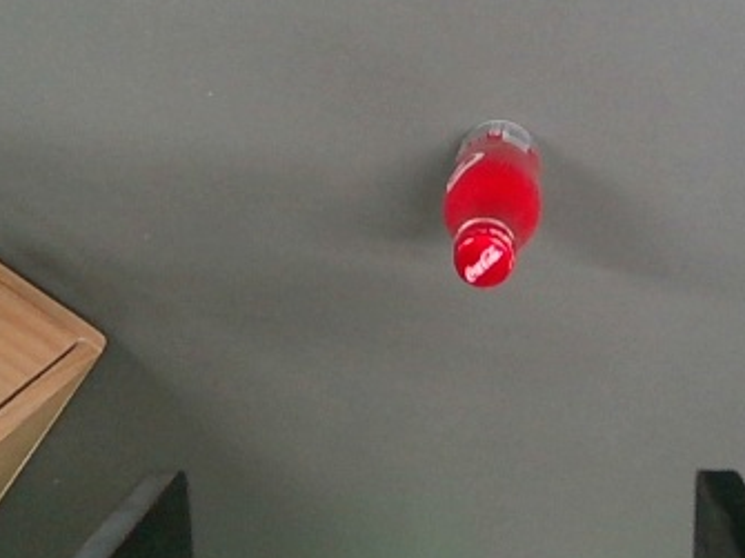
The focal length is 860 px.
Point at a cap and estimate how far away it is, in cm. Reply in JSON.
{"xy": [483, 250], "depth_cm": 37.8}
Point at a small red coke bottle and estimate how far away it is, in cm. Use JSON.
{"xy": [492, 187], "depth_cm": 42.5}
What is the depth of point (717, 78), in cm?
53.7
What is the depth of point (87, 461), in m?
0.63
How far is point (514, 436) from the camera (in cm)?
61.3
